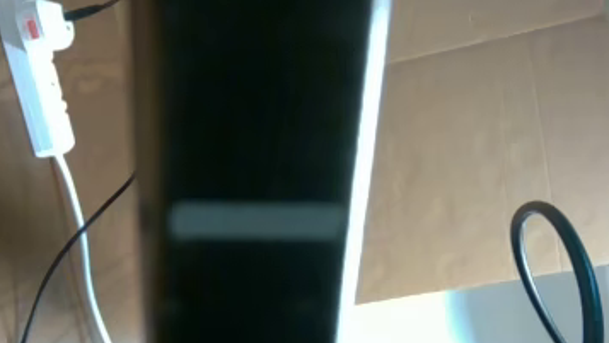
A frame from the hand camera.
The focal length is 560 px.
Measure how far point (63, 302) and point (420, 190) are from each other. [millimetres] -> Close to 626 mm.
Judging by depth only, is point (473, 9) nearer to the viewer than point (63, 302)? -> nope
What's the z-distance of point (420, 190) from the camera? [millimetres] -> Approximately 969 mm.
How far is point (417, 118) from point (500, 69)? [millimetres] -> ~150 mm
How far does the camera sit from point (558, 29)? [millimetres] -> Roughly 930 mm.
What distance separates point (417, 118) from the camera? [millimetres] -> Somewhere near 953 mm.
